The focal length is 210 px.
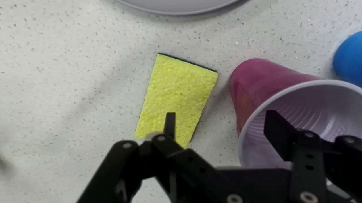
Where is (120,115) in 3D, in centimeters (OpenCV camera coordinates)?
(-7.7, 1.9, 26.8)

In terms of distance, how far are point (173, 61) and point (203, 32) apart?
4.5cm

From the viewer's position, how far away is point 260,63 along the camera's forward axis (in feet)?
0.666

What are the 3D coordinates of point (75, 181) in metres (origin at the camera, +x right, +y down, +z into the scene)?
(-0.162, 0.124, 0.321)

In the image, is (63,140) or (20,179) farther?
(20,179)

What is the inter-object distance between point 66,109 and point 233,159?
0.235 meters

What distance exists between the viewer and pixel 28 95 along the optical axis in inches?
10.03

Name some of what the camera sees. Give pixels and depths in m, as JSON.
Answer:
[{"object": "yellow sponge", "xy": [178, 93], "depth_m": 0.233}]

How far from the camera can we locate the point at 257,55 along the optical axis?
0.231 meters

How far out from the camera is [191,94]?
0.232m

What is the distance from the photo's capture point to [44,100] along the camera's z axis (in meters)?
0.258

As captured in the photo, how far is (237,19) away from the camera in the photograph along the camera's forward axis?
0.215 m

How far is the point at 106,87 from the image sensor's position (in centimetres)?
25.0

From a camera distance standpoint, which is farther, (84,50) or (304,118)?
(84,50)

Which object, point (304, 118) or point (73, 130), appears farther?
point (73, 130)

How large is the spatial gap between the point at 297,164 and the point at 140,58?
190 millimetres

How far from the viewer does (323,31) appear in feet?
0.717

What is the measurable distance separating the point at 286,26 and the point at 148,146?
0.636 feet
